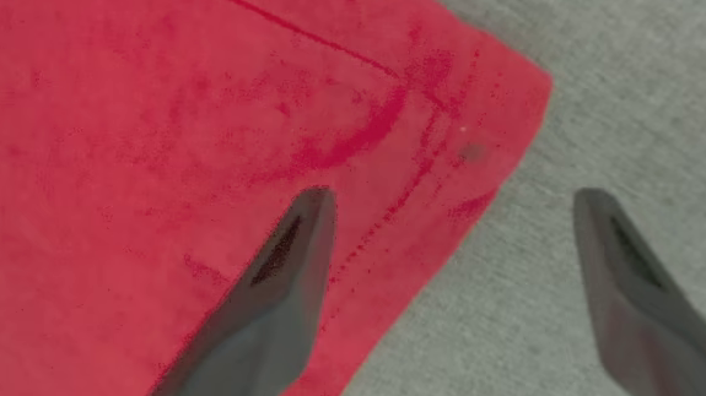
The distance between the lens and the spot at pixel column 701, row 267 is 0.14 metres.
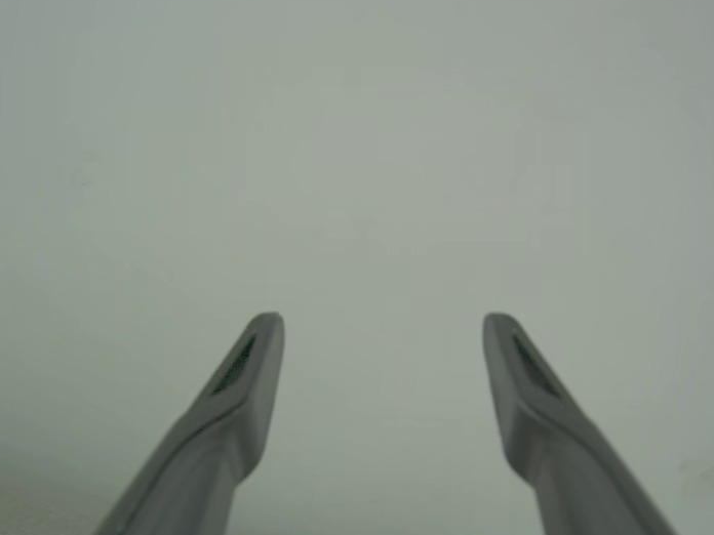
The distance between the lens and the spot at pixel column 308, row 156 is 0.51 metres.
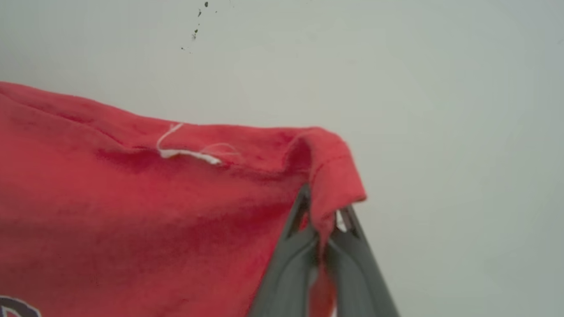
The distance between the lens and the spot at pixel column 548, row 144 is 0.26 metres.
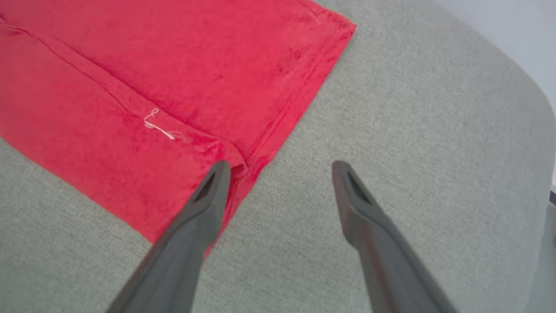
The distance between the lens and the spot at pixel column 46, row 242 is 0.18 metres.
